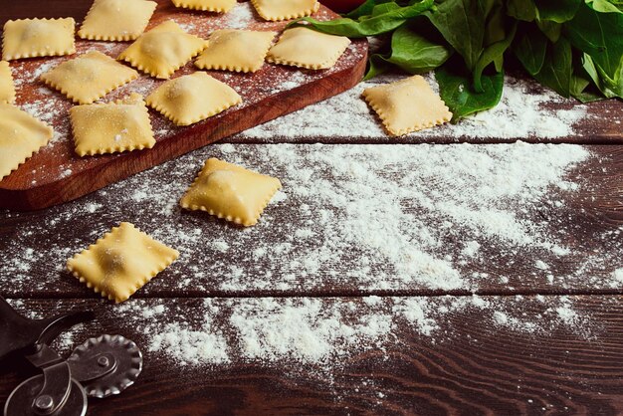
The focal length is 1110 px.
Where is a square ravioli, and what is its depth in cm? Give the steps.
Pixel: (121, 262)
Endpoints: (74, 275), (176, 250)
Size in the image = sqrt((176 - 74)^2 + (275 - 250)^2) = 105 px
Physical size: about 5.6 cm
Distance from the camera = focal length * physical size / size in the image = 1110 * 5.6 / 105 = 59.2 cm
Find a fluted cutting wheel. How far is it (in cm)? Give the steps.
Pixel: (120, 368)
Endpoints: (68, 359), (141, 367)
Size in the image = sqrt((141 - 68)^2 + (367 - 359)^2) = 73 px
Physical size: about 3.7 cm
Distance from the camera = focal length * physical size / size in the image = 1110 * 3.7 / 73 = 56.3 cm
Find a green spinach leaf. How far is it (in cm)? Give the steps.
Pixel: (492, 58)
Endpoints: (474, 88), (516, 24)
Size in the image = sqrt((516 - 474)^2 + (88 - 24)^2) = 77 px
Physical size: about 4.9 cm
Distance from the camera = focal length * physical size / size in the image = 1110 * 4.9 / 77 = 70.6 cm
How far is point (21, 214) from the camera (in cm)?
62.4
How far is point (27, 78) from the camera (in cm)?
69.4
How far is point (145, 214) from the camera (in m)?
0.626
